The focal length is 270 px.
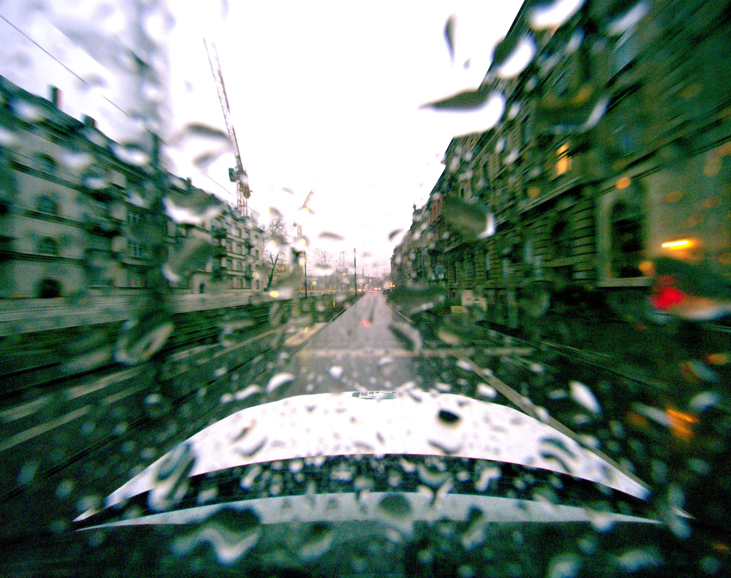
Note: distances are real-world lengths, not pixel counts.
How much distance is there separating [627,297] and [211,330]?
15.0m

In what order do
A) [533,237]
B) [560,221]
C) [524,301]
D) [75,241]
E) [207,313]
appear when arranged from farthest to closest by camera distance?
[75,241] > [207,313] > [524,301] > [533,237] > [560,221]

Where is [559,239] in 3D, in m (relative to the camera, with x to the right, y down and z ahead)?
(11.16, -2.79, 16.13)

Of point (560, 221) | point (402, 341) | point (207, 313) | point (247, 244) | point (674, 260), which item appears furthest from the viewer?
point (247, 244)

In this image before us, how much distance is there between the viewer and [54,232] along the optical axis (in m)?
21.7

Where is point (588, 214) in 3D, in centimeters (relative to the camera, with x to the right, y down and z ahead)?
(1035, -344, 1298)

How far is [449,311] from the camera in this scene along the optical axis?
1743cm

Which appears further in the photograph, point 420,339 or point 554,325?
point 554,325

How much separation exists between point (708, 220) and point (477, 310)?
1047cm

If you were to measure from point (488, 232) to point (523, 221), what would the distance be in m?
5.08

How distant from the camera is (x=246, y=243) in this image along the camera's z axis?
52762mm

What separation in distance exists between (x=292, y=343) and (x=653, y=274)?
13.2m

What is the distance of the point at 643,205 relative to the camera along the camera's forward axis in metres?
10.5

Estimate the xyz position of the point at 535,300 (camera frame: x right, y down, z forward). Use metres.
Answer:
(10.46, 0.80, 17.33)

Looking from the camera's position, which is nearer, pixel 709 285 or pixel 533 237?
pixel 709 285

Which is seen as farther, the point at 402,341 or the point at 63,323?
the point at 63,323

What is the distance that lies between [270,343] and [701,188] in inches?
527

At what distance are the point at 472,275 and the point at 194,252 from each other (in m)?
37.1

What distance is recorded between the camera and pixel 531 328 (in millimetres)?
9953

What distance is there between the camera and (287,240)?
6862cm

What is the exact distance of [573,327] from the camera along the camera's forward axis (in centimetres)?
979

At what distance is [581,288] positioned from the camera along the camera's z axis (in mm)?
12035

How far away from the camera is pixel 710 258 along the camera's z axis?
8505mm
